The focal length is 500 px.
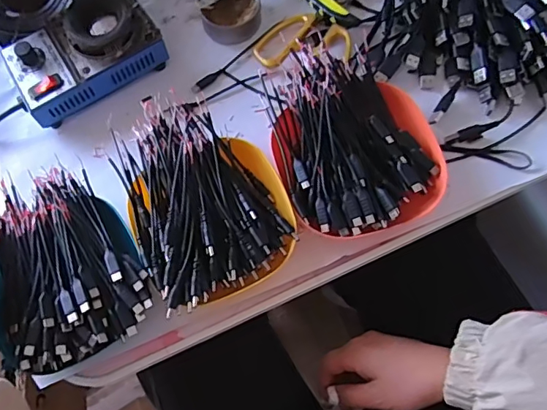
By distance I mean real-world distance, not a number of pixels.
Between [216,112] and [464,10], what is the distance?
0.835 ft

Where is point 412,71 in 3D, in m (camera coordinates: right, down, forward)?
(0.134, -0.129, 0.498)

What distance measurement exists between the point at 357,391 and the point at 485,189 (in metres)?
0.213

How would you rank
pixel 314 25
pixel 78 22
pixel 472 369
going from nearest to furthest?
pixel 472 369 → pixel 78 22 → pixel 314 25

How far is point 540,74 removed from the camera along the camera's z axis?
478 millimetres

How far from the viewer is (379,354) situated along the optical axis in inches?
17.59

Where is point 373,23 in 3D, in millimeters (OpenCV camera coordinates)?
(101, -186, 522)

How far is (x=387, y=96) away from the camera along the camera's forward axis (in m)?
0.465

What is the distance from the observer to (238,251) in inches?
16.07

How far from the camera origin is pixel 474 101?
1.595ft

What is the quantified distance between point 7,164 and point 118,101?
13.0 cm

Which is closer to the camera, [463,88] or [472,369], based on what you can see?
[472,369]

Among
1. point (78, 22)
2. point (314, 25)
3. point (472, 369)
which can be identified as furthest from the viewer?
point (314, 25)

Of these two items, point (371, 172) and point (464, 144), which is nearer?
point (371, 172)

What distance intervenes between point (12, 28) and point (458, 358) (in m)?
0.536

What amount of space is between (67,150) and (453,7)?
0.402 m

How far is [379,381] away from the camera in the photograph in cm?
44.4

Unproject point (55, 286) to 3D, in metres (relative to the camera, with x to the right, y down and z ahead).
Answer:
(-0.178, 0.067, 0.396)

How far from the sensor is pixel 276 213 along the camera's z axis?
43.8 cm

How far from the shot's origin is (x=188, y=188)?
41.9 centimetres

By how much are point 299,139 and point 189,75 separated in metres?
0.147

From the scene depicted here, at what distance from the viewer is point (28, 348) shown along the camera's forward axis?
374 mm

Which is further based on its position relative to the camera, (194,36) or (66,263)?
(194,36)
